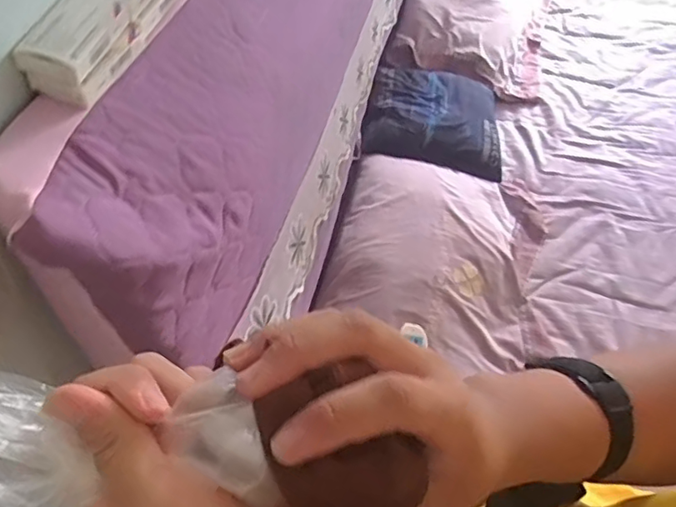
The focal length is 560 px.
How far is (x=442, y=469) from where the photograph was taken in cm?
24.1

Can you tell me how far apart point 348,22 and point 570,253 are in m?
0.71

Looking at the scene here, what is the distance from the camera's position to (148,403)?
20.4cm

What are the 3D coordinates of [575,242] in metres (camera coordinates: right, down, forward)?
(0.545, -0.026, 1.325)

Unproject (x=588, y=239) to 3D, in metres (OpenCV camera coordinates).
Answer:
(0.576, -0.032, 1.331)

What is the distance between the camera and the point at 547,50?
175.1 cm

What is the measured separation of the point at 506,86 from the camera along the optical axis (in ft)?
5.30

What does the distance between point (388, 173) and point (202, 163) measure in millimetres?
764

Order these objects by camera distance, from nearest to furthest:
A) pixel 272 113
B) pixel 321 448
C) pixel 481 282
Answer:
pixel 321 448
pixel 272 113
pixel 481 282

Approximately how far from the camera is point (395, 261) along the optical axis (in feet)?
3.67

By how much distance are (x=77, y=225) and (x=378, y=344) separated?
304mm

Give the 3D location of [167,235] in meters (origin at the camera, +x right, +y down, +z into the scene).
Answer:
(-0.160, -0.017, 0.522)

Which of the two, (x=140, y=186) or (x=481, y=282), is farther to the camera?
(x=481, y=282)

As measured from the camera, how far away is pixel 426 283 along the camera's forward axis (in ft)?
3.58

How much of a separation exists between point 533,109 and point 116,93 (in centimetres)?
133.4

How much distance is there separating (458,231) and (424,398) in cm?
99.8

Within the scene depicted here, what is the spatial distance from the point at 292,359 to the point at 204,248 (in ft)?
1.30

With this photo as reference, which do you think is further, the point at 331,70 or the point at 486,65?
the point at 486,65

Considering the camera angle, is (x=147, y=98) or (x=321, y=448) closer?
(x=321, y=448)

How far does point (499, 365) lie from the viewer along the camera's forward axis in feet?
3.51

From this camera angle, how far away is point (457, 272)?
1.12 meters

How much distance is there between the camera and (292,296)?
87.9 centimetres

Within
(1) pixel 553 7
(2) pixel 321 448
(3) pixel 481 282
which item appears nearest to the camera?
(2) pixel 321 448
